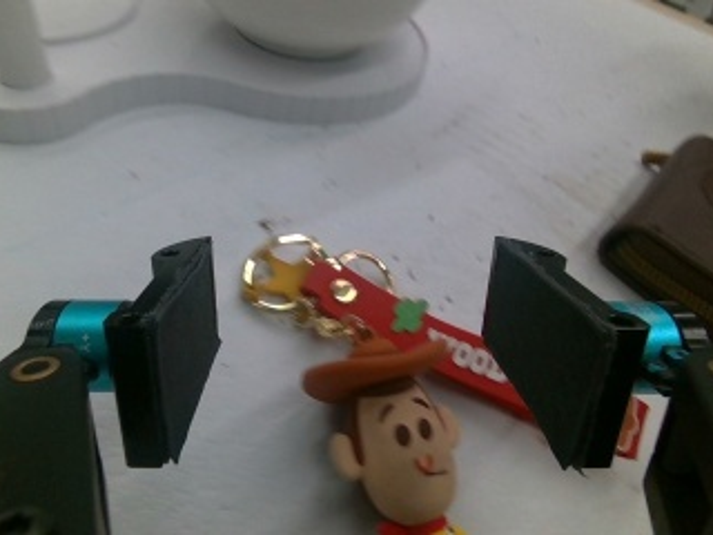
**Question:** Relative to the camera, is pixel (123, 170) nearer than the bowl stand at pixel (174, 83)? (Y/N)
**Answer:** Y

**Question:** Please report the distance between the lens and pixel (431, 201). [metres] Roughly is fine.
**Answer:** 0.22

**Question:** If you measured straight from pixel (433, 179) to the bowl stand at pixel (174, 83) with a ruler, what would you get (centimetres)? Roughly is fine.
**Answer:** 13

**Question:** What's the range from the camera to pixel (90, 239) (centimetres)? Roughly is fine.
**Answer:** 16

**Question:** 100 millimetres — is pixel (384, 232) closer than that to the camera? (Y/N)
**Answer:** N

